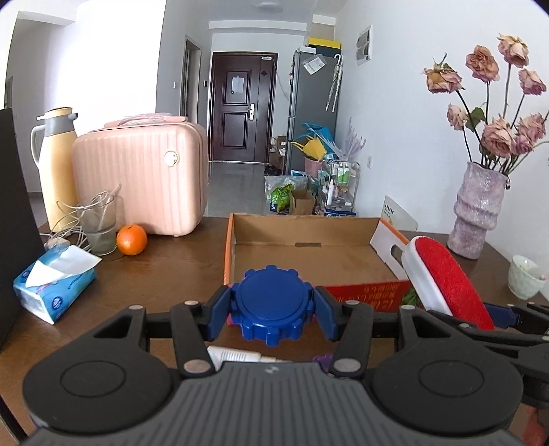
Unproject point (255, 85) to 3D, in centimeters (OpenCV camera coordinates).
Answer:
(-32.4, -258.0, 411.5)

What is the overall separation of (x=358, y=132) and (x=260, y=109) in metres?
2.788

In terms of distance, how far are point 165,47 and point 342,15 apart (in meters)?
2.158

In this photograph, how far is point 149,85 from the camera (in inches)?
84.79

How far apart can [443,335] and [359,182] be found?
6.869ft

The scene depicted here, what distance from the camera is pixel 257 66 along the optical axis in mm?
3944

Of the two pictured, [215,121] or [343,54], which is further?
[215,121]

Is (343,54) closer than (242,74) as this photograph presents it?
Yes

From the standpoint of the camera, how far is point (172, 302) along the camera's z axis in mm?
357

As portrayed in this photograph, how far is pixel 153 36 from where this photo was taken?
1895 mm

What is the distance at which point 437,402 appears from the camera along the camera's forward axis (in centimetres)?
3.9

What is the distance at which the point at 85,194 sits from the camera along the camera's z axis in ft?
1.497

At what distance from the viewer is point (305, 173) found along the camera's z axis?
2891 mm

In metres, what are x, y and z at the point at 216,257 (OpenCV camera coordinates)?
(-0.108, 0.055, 0.477)

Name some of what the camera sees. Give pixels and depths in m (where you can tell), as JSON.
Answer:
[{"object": "cardboard tray", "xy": [301, 230], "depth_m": 0.530}, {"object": "blue notched lid", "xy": [271, 303], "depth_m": 0.137}, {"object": "pink case", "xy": [140, 178], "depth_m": 0.454}, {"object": "glass", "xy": [99, 226]}, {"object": "table", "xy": [164, 274], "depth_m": 0.417}, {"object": "tissue pack", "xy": [51, 284]}]

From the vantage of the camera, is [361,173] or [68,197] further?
[361,173]

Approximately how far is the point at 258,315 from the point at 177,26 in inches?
135.30

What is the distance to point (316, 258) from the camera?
0.503 meters
